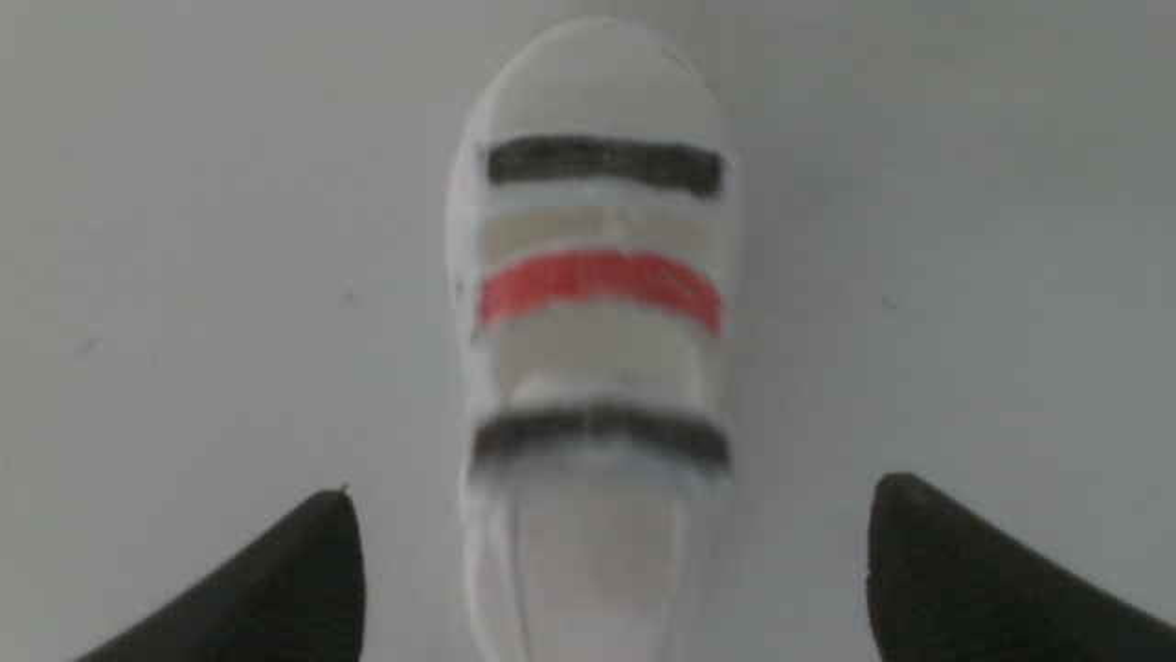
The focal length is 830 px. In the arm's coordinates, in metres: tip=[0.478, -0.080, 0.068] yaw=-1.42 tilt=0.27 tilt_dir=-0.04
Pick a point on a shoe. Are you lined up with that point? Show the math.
Shoe: pixel (592, 315)
Where the gripper would land: (607, 472)
Gap right in the picture ≈ -0.002 m
Gap up in the picture ≈ 0.029 m
Picture right, in the arm's axes = (cos(yaw), sin(yaw)) = (cos(-1.42), sin(-1.42)) = (0.150, -0.989)
Picture up, in the arm's axes = (-sin(yaw), cos(yaw)) = (0.989, 0.150)
Move = gap right · picture right + gap up · picture up = -0.002 · (0.150, -0.989) + 0.029 · (0.989, 0.150) = (0.028, 0.006) m
New position = tip + move = (0.478, -0.080) + (0.028, 0.006) = (0.506, -0.074) m
Distance to move = √(0.028² + 0.006²) = 0.029 m
Lined up (within 0.02 m)? 0.029 ≥ 0.02, so no
